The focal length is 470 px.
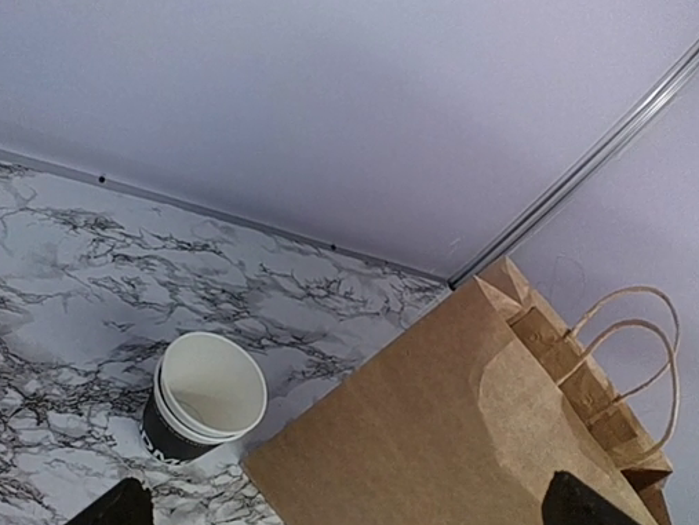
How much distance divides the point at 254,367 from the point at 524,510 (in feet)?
0.786

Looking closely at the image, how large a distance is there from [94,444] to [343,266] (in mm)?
510

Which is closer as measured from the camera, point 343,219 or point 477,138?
point 477,138

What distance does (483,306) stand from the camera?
0.934ft

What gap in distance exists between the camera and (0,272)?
389 millimetres

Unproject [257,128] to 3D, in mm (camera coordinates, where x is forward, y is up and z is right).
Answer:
(612, 183, -126)

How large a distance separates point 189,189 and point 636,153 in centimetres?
81.1

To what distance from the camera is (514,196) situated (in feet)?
2.878

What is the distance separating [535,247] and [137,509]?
3.103 ft

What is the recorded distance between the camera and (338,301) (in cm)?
71.9

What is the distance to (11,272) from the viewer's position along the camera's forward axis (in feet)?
1.309

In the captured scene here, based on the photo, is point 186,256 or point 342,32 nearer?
point 342,32

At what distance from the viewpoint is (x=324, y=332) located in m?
0.650

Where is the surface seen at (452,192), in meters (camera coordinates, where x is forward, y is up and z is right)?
(0.821, 0.127, 0.187)

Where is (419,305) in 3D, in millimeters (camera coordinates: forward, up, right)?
(857, -79, 131)

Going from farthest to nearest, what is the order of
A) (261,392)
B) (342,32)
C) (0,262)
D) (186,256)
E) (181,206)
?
(181,206)
(186,256)
(342,32)
(0,262)
(261,392)

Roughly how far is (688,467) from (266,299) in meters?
0.726

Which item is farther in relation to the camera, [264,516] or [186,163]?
[186,163]

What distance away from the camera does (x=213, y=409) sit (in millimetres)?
382

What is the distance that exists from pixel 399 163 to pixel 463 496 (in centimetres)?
54.0

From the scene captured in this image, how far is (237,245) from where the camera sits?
0.657m

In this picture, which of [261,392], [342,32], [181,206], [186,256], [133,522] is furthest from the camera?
[181,206]

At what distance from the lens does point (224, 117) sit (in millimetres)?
583
